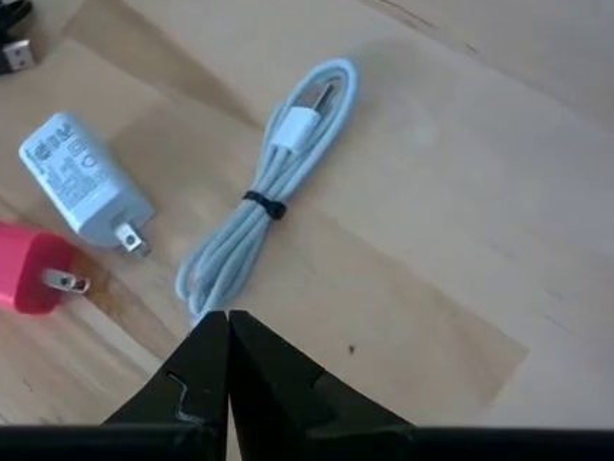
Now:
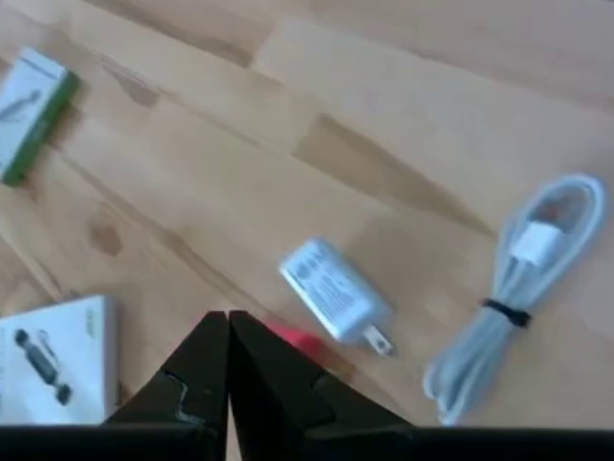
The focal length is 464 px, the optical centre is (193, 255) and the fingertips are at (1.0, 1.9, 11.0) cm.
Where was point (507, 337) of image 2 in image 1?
[263, 230]
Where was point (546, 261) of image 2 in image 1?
[303, 147]
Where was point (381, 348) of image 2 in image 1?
[131, 245]
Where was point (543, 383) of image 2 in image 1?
[293, 278]
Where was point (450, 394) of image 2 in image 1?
[202, 294]
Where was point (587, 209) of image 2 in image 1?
[341, 91]
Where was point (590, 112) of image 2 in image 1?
[351, 3]
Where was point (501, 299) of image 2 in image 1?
[260, 190]
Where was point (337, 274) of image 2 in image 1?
[81, 154]
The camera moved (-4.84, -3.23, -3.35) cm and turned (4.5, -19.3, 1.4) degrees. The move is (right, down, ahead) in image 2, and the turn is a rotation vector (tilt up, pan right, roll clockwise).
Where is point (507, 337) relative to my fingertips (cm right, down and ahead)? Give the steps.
In image 1: (263, 230)
Lens distortion: small
With the camera's turn undone = (263, 230) rotated by (-4.5, 19.3, -1.4) degrees = (438, 262)
Parallax in y = 262 - 337 = -75 px
Pixels from centre = 262 - 255 = 7 px
Depth = (focal length × move down - pixels from centre × move ahead) / parallax = (464 × (-3.23) - 7 × (-3.35)) / (-75) = (-1498.72 - (-23.45)) / (-75) = -1475.27 / (-75) = 19.7 cm
Right of the camera ≈ 13.5 cm
Down from the camera ≈ 3.5 cm
Offset = (right, down, depth) - fingertips = (13.5, 3.5, 19.7) - (1.0, 1.9, 11.0) = (12.5, 1.6, 8.7) cm
Between the fingers? no
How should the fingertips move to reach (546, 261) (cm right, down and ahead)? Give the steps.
In image 1: (303, 147)
Lens distortion: small
With the camera's turn undone = (303, 147) rotated by (-4.5, 19.3, -1.4) degrees = (484, 167)
Parallax in y = 167 - 261 = -94 px
Pixels from centre = 167 - 255 = -88 px
Depth = (focal length × move down - pixels from centre × move ahead) / parallax = (464 × (-3.23) - (-88) × (-3.35)) / (-94) = (-1498.72 - 294.8) / (-94) = -1793.52 / (-94) = 19.1 cm
Right of the camera ≈ 14.7 cm
Down from the camera ≈ 0.3 cm
Offset = (right, down, depth) - fingertips = (14.7, 0.3, 19.1) - (1.0, 1.9, 11.0) = (13.7, -1.6, 8.1) cm
Between the fingers? no
